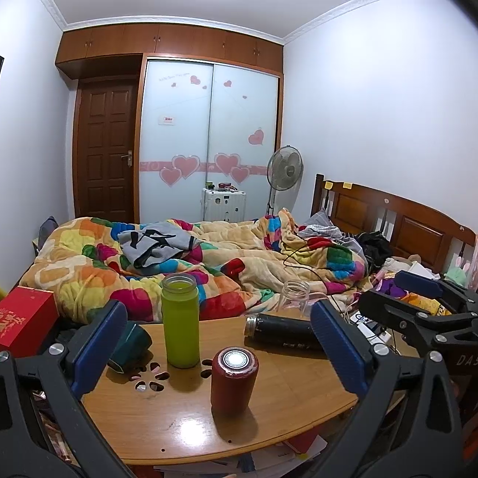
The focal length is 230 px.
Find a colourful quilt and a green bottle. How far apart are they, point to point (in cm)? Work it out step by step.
Colourful quilt: pixel (240, 266), depth ≈ 86.8 cm
Green bottle: pixel (179, 288), depth ≈ 33.3 cm
Difference in the image plane ≈ 14.6 cm
Depth difference = 86.8 - 33.3 = 53.5 cm
Straight-line distance = √(difference in the image plane² + depth difference²) = √(14.6² + 53.5²) = 55.5 cm
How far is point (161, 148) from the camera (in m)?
2.100
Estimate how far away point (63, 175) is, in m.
2.244
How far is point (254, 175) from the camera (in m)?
2.430
